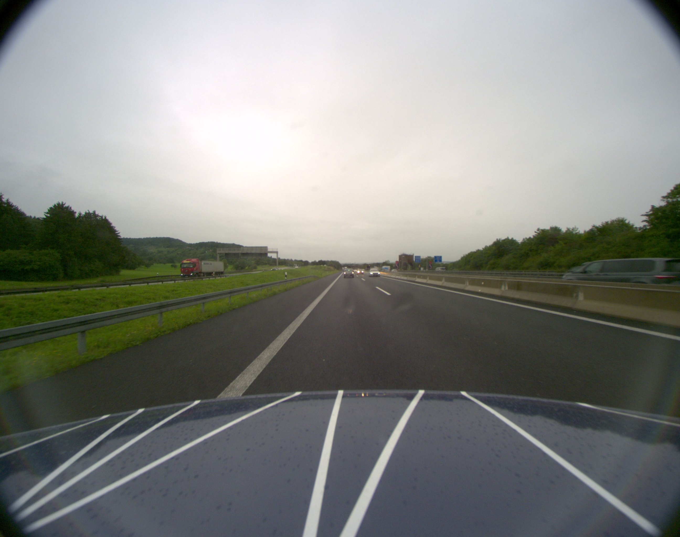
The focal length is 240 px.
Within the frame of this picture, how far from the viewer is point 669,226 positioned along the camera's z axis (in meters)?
36.7

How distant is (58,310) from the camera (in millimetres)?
7872

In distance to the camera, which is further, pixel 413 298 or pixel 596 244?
pixel 596 244

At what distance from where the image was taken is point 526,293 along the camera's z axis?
32.4 ft

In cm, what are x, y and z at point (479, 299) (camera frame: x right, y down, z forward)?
(671, 135, 1156)

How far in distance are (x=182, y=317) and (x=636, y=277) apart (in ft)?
61.8

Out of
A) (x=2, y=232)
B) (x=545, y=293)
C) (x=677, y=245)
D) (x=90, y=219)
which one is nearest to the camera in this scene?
(x=545, y=293)

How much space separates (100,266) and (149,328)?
8465 centimetres

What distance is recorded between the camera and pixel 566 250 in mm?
53803

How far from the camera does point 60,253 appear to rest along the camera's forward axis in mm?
47239

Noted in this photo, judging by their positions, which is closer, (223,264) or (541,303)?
(541,303)

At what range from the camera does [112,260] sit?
259ft

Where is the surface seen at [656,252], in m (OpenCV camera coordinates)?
(45.53, -2.76, 34.46)

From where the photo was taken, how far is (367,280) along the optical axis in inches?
1181

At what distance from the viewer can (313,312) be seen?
29.9 feet

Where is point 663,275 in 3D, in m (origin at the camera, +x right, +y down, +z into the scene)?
(13.01, 0.18, 9.64)

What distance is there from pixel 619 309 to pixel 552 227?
7691 centimetres

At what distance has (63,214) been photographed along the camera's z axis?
49671mm

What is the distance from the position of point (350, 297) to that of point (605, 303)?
9.79 metres

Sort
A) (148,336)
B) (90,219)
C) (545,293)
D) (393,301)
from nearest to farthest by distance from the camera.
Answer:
1. (148,336)
2. (545,293)
3. (393,301)
4. (90,219)

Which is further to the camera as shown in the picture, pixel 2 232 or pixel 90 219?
pixel 90 219

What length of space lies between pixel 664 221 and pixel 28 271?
11200 cm

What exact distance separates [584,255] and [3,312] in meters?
69.4
